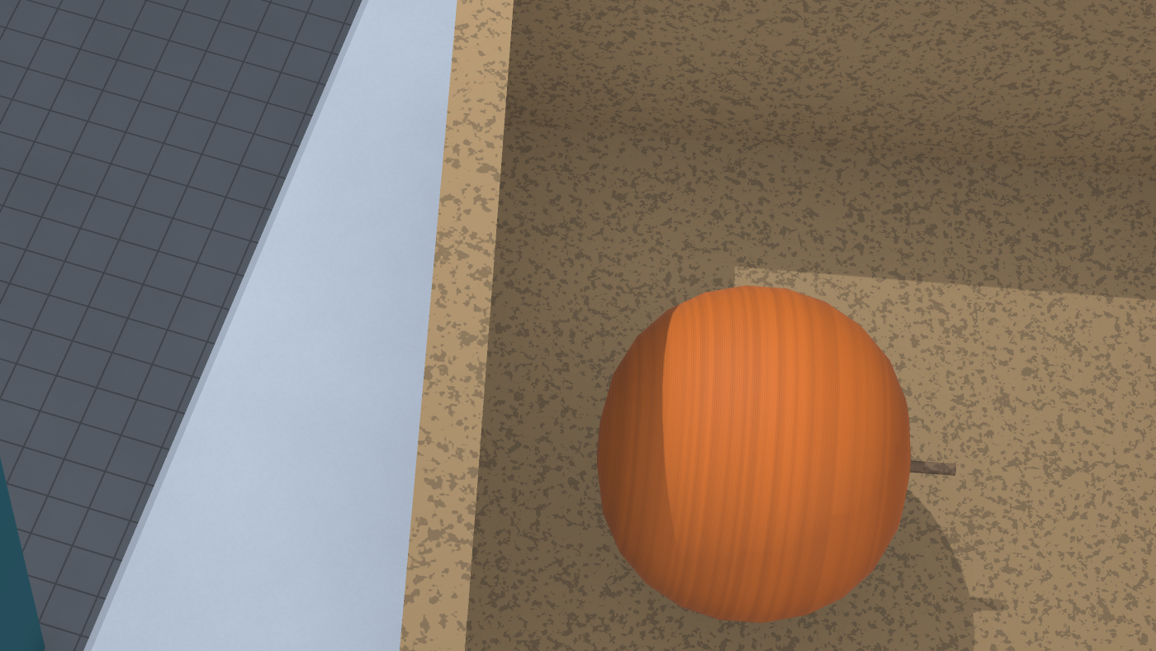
extra camera distance the spot at (986,184) compared to the spot at (459,191)	212 millimetres
the spot at (1096,98) camera range	616 millimetres
the spot at (309,558) depth (from camera)	578 millimetres
the spot at (100,604) depth from viewpoint	1437 millimetres
camera-to-spot at (1078,315) distance	620 millimetres
the spot at (141,152) z-depth	1586 millimetres
